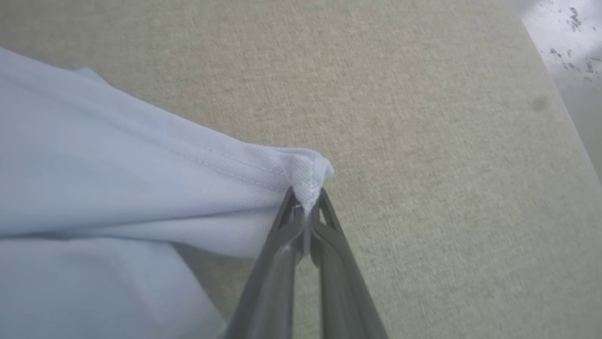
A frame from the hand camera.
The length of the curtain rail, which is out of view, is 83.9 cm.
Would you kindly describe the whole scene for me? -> A pale, bluish-white piece of fabric extends in from the left over a beige, textured surface. Dark gripper fingers reach up from the bottom edge and meet at a corner of the fabric. A lighter area with some dark marks is visible at the top right.
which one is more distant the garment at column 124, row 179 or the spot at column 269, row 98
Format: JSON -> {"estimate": "spot at column 269, row 98"}
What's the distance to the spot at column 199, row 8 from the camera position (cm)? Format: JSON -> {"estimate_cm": 15.1}
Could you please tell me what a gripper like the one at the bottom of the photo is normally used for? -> Grasping and holding things
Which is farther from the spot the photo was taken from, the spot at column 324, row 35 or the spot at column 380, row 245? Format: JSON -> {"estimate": "spot at column 324, row 35"}
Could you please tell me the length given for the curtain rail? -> 83.9 cm
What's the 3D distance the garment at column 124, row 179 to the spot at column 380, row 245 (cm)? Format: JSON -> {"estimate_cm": 12.8}
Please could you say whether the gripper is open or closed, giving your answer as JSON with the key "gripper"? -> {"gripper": "closed"}
